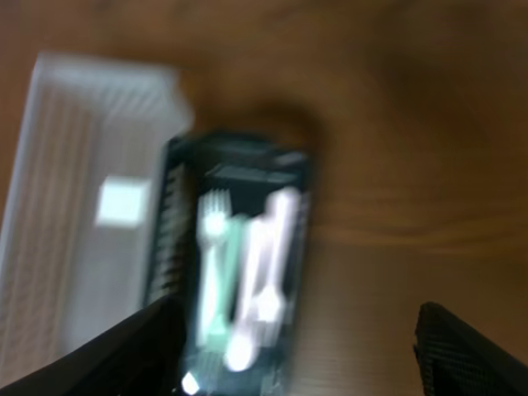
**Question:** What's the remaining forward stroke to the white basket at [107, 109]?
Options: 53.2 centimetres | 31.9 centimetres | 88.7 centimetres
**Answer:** 31.9 centimetres

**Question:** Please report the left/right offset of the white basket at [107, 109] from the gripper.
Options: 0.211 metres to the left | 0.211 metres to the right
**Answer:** 0.211 metres to the left

